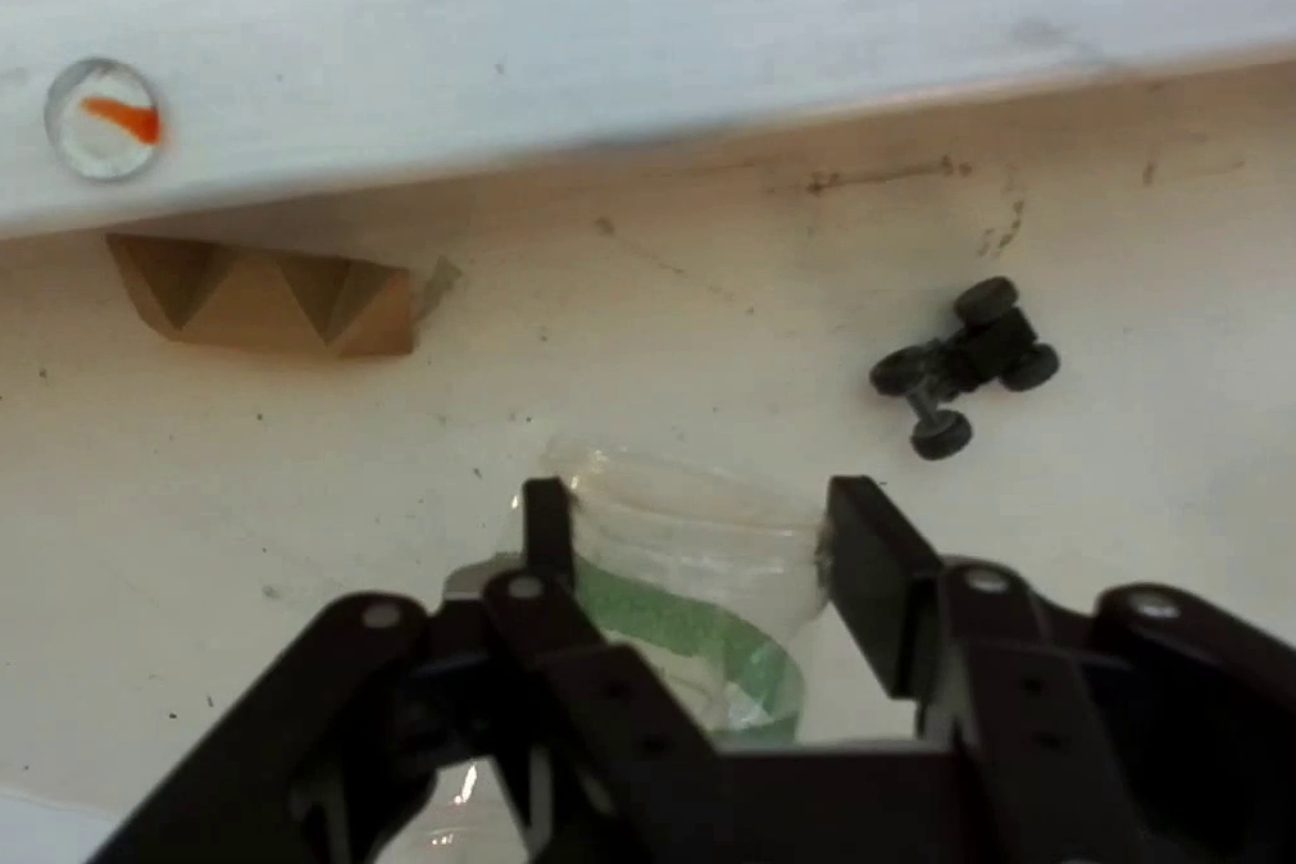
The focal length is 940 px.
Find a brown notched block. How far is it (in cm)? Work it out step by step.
Location: (223, 295)
Edge pixels: (125, 284), (411, 316)
Apparent size = √((411 - 125)² + (316 - 284)²) = 288 px
True size ≈ 6.2 cm
Depth = focal length × true size / apparent size = 940 × 6.2 / 288 = 20.2 cm
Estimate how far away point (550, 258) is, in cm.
21.8
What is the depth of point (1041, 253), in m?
0.22
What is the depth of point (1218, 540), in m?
0.23
